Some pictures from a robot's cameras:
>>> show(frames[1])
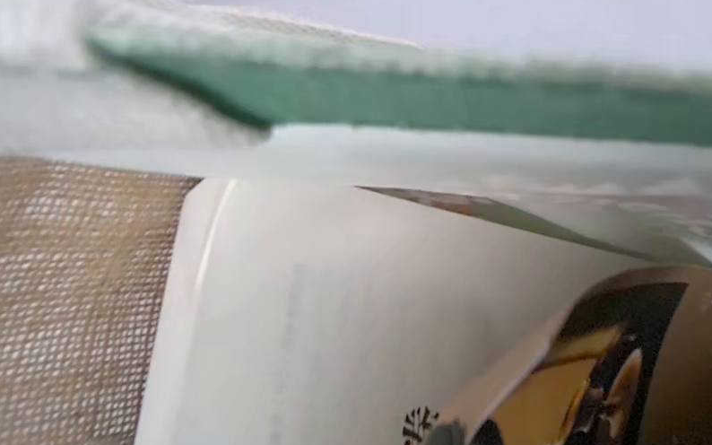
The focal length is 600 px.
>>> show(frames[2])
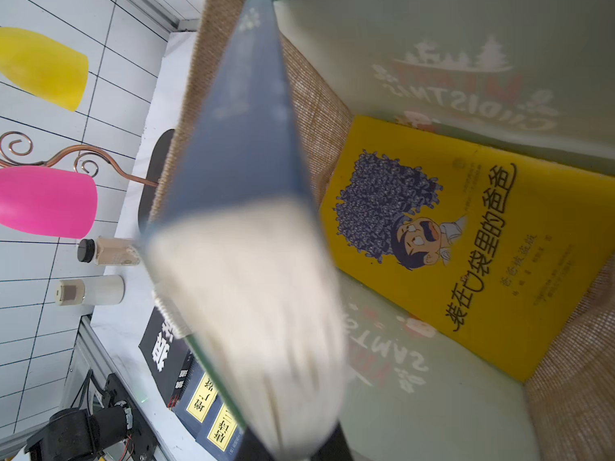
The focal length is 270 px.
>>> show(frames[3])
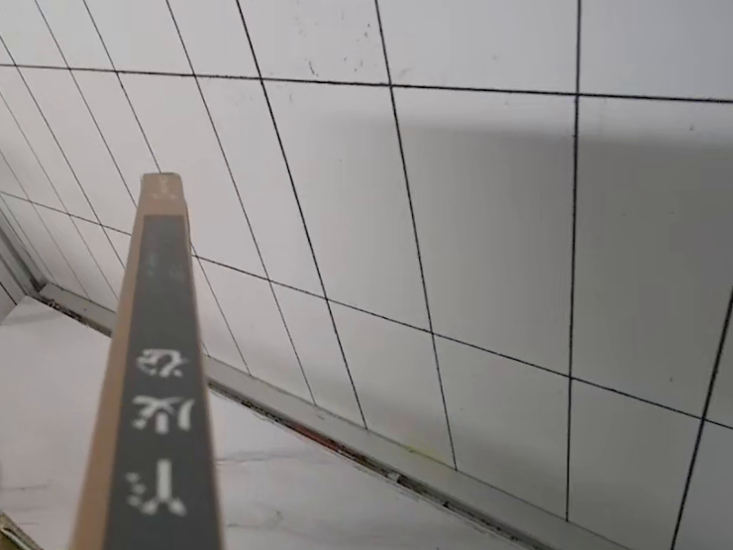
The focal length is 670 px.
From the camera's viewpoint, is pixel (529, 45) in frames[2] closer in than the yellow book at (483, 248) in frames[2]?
yes

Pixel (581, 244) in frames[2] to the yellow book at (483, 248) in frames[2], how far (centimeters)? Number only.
5.6

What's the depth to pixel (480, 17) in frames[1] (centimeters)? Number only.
28.9

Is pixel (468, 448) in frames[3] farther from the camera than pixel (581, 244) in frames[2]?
yes

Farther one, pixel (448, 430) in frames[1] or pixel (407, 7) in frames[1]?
pixel (407, 7) in frames[1]

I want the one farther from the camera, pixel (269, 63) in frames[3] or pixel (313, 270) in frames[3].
pixel (313, 270) in frames[3]

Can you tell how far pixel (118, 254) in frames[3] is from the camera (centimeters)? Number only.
64.3

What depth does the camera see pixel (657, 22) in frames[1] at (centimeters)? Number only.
26.1

